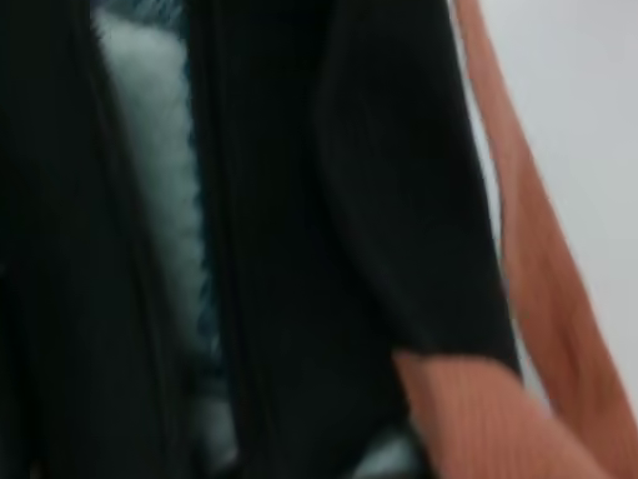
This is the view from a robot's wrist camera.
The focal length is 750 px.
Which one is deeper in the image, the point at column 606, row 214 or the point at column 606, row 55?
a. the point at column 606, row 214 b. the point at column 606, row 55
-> b
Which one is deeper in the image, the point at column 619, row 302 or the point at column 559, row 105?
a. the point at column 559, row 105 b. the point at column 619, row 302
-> a
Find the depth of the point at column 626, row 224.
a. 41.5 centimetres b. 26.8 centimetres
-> a
